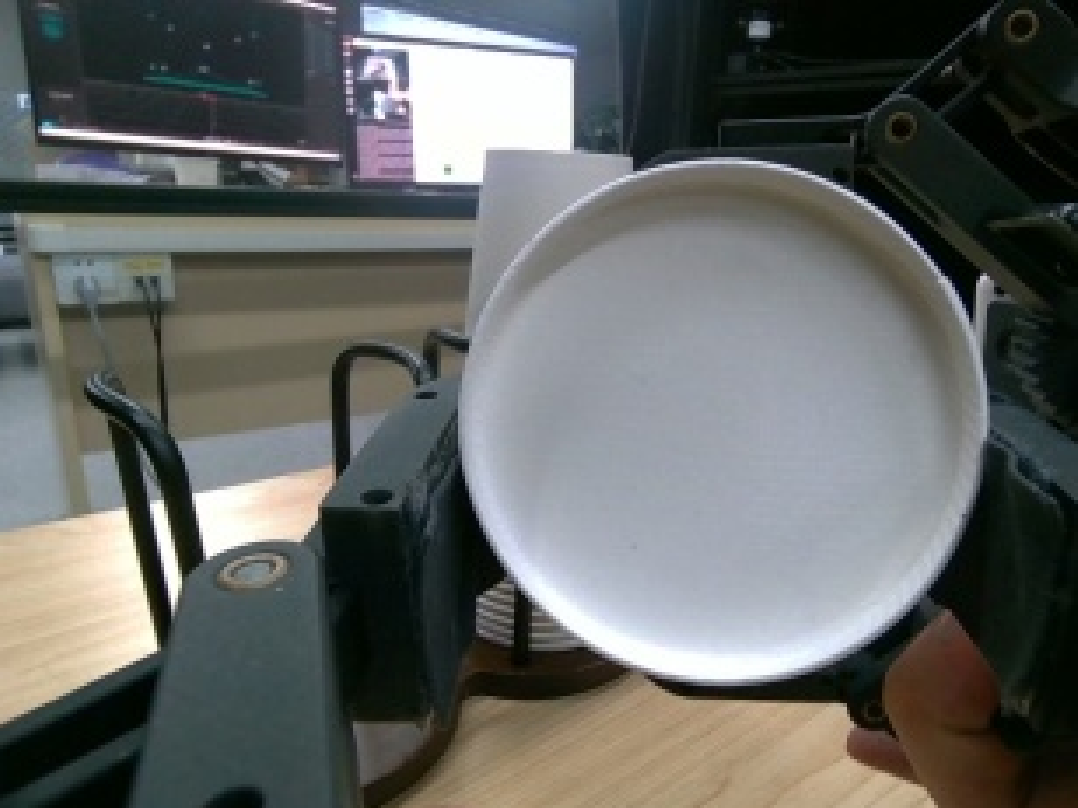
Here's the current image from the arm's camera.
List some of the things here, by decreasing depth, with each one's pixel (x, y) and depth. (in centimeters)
1. computer monitor: [428, 96]; 191.9 cm
2. computer monitor: [225, 78]; 160.9 cm
3. wall power outlet: [117, 278]; 126.3 cm
4. white paper cup: [523, 194]; 25.8 cm
5. white paper cup: [722, 421]; 10.6 cm

